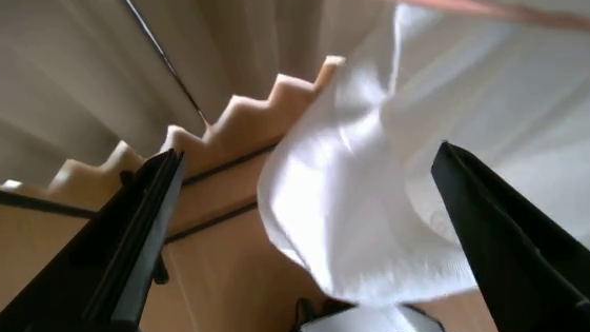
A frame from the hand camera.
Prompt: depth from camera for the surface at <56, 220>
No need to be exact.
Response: 1.16 m.

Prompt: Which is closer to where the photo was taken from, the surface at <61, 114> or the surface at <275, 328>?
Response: The surface at <61, 114>.

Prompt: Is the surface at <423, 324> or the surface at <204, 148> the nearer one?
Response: The surface at <423, 324>.

